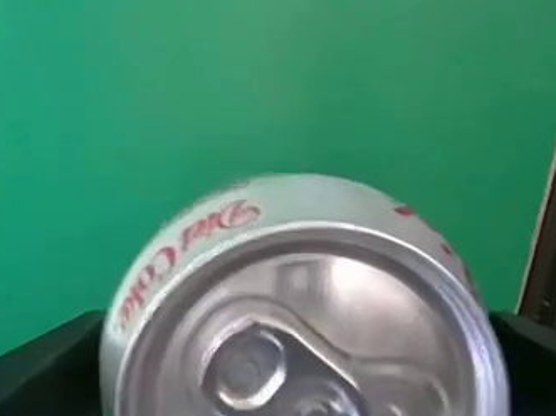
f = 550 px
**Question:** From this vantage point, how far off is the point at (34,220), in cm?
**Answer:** 19.0 cm.

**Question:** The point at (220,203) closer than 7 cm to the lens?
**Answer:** Nope.

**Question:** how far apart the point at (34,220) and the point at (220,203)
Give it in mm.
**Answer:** 129 mm.

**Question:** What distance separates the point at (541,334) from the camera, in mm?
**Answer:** 94 mm.

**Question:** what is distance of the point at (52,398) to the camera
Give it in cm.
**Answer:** 7.6 cm.

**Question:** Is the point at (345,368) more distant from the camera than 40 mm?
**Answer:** Yep.

